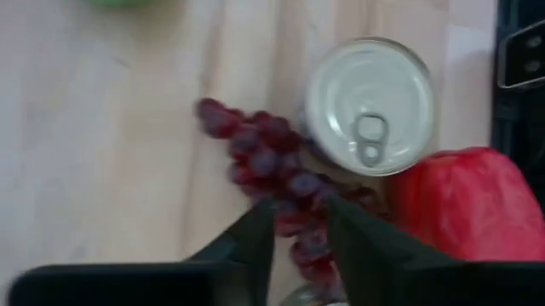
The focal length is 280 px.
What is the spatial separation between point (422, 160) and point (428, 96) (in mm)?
42

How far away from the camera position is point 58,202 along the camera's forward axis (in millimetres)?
186

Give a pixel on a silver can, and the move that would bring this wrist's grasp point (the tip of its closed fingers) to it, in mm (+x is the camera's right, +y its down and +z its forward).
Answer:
[367, 107], offset (48, -49, 62)

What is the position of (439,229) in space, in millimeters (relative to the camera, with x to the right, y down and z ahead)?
(98, 44, 163)

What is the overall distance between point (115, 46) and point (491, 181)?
26.4cm

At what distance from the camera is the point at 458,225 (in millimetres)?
155

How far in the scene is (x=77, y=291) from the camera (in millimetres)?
36

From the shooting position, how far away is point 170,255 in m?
0.192

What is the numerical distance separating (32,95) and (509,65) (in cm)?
35.9

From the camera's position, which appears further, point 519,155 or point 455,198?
point 519,155

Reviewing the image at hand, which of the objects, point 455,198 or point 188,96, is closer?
point 455,198

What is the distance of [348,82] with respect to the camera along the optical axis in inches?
6.78

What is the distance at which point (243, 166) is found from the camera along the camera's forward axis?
0.170 metres

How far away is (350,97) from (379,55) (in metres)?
0.035

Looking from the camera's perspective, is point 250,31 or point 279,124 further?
point 250,31

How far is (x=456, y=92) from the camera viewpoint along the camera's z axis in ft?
0.753

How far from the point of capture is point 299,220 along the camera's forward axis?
6.28 inches

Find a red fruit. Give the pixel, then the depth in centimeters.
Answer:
(464,200), 15.7 centimeters

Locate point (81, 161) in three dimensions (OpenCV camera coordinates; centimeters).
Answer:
(-13.4, 0.4, 19.0)
